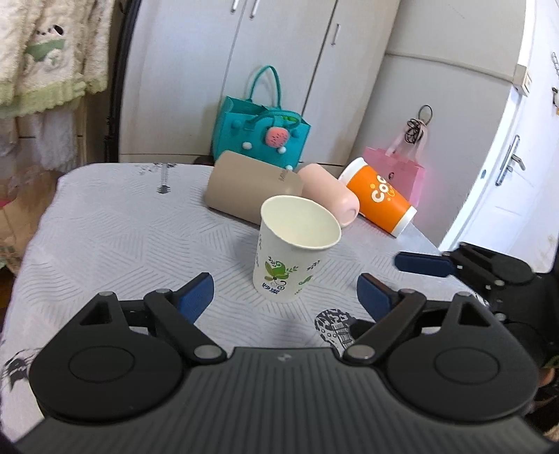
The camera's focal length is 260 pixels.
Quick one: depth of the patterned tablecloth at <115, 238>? 23.1 cm
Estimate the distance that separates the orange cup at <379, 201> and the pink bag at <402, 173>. 62.6 cm
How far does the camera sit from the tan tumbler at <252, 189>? 29.2 cm
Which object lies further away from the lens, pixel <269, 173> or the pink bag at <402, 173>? The pink bag at <402, 173>
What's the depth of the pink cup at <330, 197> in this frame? 35.9 cm
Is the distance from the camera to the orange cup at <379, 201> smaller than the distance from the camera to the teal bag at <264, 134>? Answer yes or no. Yes
